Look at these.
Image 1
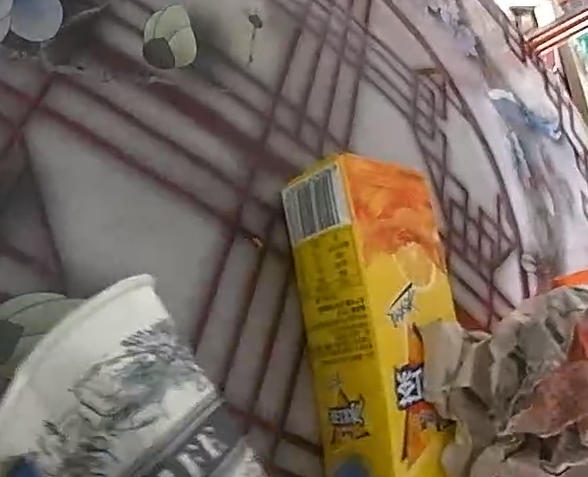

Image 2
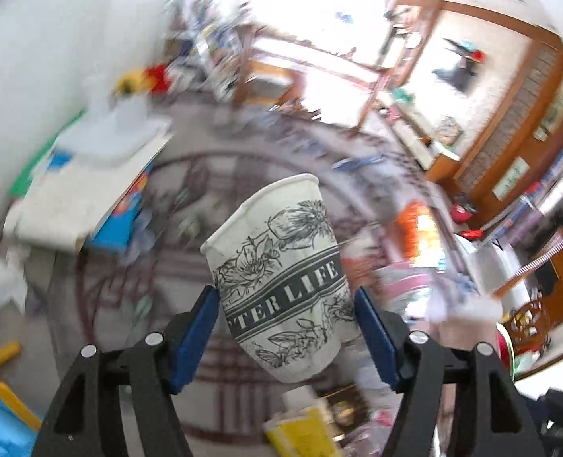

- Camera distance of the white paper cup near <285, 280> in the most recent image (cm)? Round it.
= 10
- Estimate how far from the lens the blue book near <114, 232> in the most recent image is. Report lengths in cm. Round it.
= 25
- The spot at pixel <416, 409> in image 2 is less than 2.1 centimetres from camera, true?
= nope
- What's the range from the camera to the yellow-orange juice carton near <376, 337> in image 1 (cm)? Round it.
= 18
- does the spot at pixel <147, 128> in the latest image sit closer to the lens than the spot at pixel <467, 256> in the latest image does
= yep
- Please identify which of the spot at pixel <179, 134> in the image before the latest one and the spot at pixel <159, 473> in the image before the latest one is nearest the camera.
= spot at pixel <159, 473> in the image before the latest one
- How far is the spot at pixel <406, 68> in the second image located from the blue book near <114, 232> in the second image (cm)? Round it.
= 438
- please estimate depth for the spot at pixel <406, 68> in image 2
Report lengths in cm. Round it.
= 297
